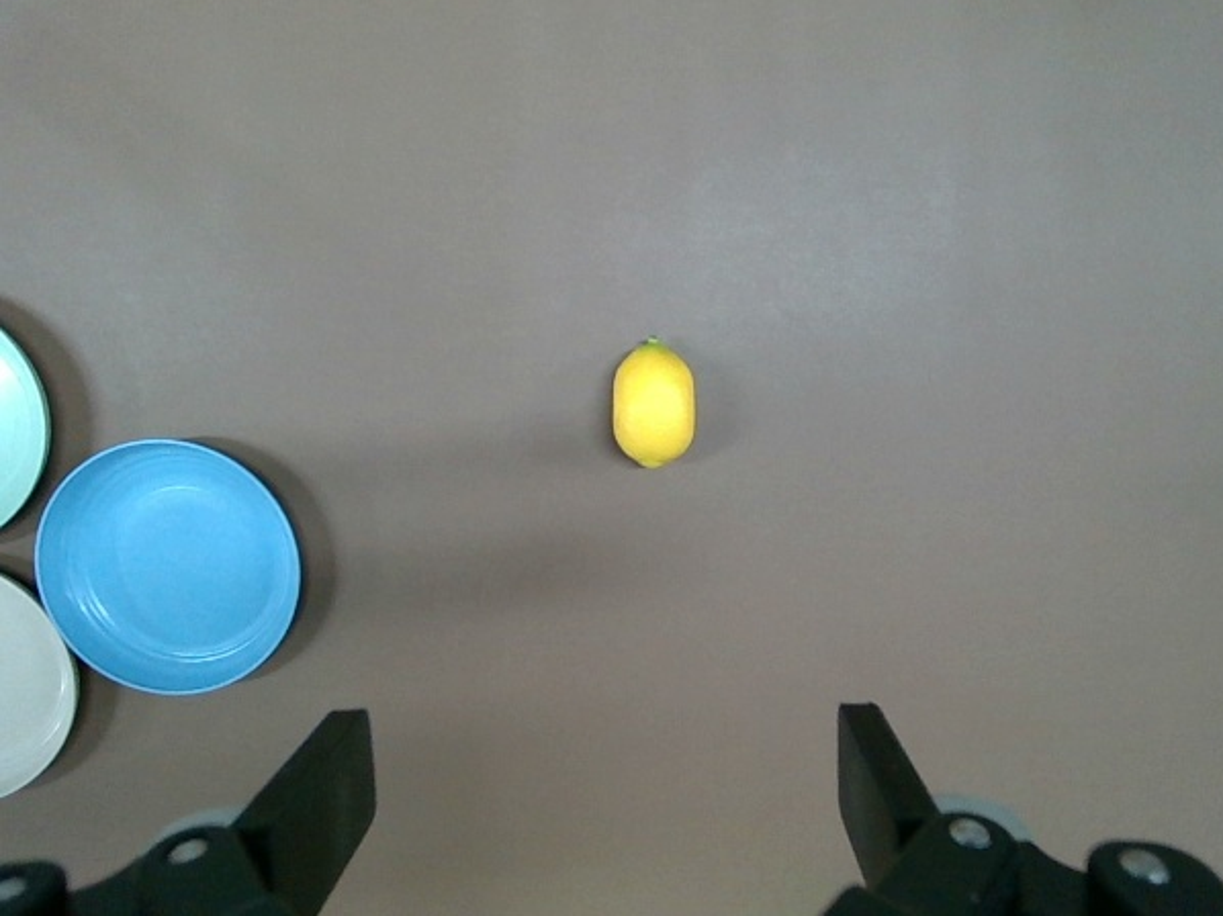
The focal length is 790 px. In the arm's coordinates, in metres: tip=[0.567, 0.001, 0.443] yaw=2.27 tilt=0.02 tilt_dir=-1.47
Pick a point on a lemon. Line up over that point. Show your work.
Lemon: pixel (651, 379)
Spot straight below the gripper: (647, 456)
Error right in the image: about 0.003 m
Error up in the image: about 0.054 m
Image right, in the arm's axes = (cos(yaw), sin(yaw)) = (cos(2.27), sin(2.27)) = (-0.644, 0.765)
Image up, in the arm's axes = (-sin(yaw), cos(yaw)) = (-0.765, -0.644)
Move = error right * image right + error up * image up = 0.003 * (-0.644, 0.765) + 0.054 * (-0.765, -0.644) = (-0.043, -0.032) m
Goal = tip + move = (0.567, 0.001) + (-0.043, -0.032) = (0.524, -0.031) m
Length of the move = sqrt((-0.043)^2 + (-0.032)^2) = 0.054 m
Lined up to begin with (within 0.02 m)? 0.054 >= 0.02, so no
